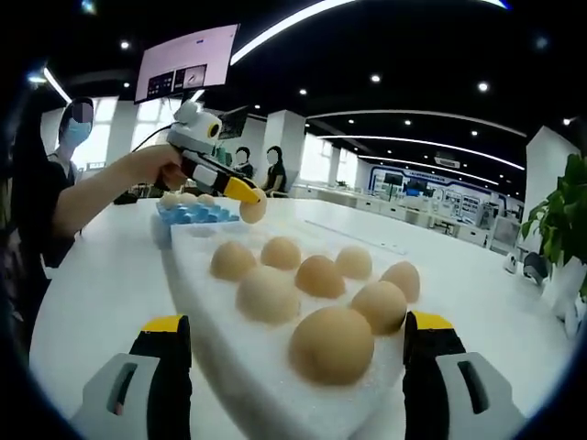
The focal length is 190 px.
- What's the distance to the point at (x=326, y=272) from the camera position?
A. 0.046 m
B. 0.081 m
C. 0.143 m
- C
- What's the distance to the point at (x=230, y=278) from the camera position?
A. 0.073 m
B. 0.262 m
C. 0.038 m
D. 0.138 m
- D
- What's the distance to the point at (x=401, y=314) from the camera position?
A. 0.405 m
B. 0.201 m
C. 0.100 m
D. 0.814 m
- C
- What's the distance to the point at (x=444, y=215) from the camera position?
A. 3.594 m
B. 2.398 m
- B
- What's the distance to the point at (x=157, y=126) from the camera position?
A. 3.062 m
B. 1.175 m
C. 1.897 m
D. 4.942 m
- A
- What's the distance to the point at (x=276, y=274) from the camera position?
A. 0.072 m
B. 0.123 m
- B
